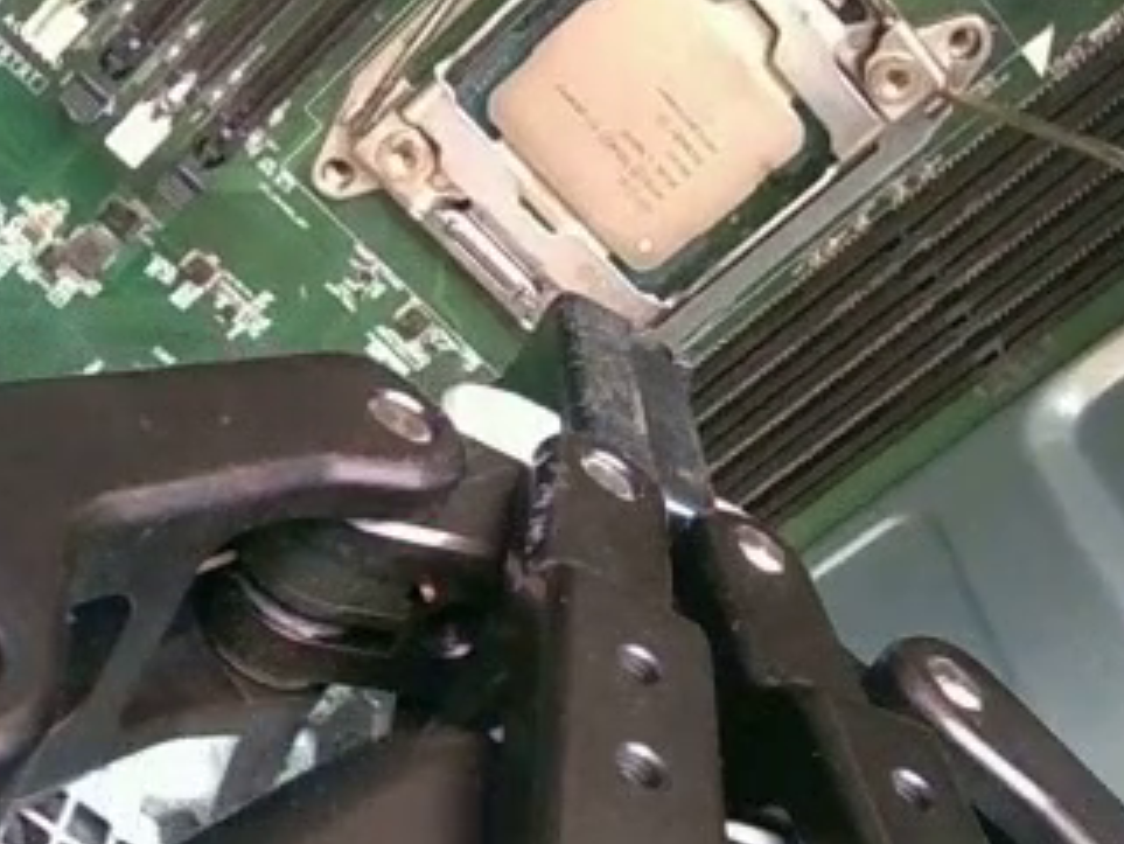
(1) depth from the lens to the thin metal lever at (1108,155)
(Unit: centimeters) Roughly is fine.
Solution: Around 24 cm.
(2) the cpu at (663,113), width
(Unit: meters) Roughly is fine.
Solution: Around 0.04 m.
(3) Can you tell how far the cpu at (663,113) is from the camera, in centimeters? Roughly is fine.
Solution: Around 24 cm.
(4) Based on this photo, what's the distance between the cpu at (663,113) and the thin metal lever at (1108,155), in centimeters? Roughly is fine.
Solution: Around 8 cm.
